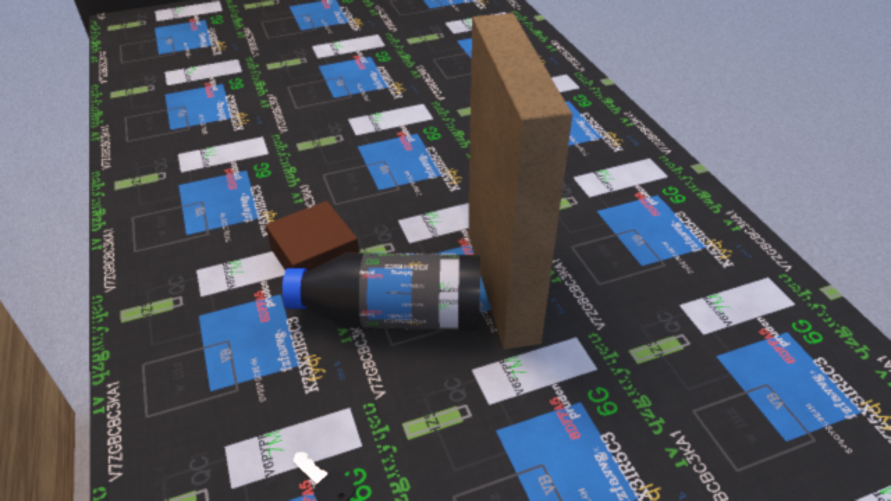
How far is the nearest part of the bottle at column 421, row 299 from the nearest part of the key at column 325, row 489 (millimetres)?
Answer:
About 96 mm
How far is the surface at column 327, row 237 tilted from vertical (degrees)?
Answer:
About 90 degrees
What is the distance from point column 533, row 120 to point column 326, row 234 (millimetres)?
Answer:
About 239 mm
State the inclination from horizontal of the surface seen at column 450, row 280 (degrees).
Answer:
About 26 degrees
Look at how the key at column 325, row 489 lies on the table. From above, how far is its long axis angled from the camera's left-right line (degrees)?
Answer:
About 42 degrees
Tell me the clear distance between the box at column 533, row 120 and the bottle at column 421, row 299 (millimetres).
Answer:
About 5 mm
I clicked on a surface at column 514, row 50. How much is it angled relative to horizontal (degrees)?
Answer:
About 0 degrees
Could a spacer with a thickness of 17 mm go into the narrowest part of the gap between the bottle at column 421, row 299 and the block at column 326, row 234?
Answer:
No
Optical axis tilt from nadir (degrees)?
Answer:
About 46 degrees
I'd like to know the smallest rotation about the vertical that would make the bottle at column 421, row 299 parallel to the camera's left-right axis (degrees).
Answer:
About 2 degrees
